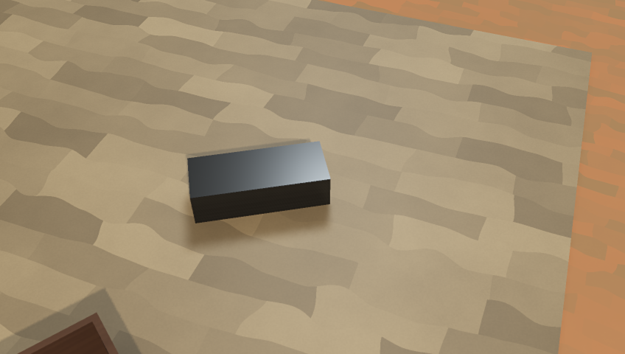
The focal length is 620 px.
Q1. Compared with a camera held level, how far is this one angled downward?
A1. around 45 degrees

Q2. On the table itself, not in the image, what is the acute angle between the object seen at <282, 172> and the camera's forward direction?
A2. around 80 degrees

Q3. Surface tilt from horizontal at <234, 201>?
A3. around 90 degrees

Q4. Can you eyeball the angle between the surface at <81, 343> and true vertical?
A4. around 0 degrees

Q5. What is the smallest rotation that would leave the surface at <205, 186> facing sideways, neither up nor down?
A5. around 90 degrees

